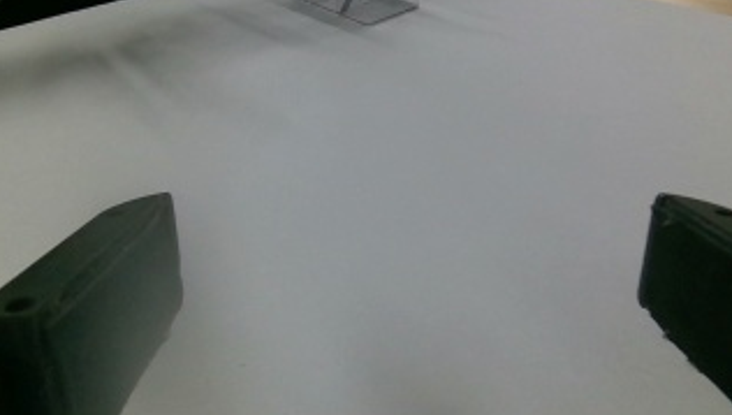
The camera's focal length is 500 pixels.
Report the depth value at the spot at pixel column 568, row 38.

34.8cm.

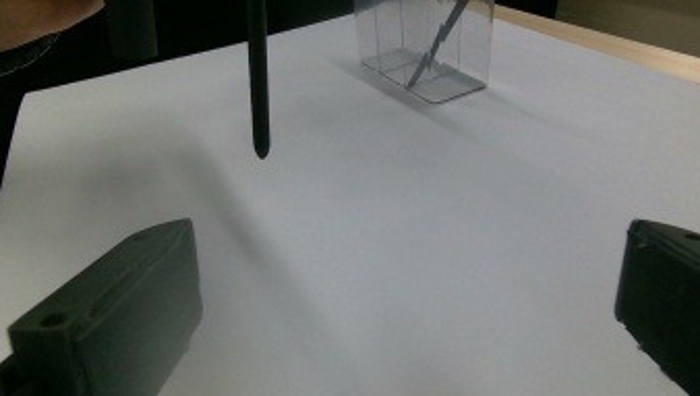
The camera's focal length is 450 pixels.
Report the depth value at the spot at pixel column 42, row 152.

37.3cm.

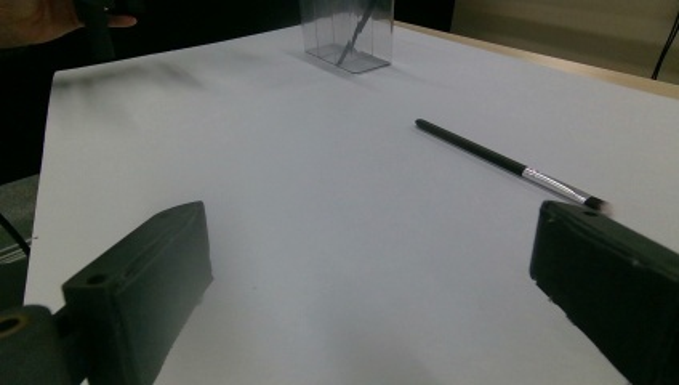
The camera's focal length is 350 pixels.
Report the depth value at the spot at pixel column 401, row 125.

30.6cm.

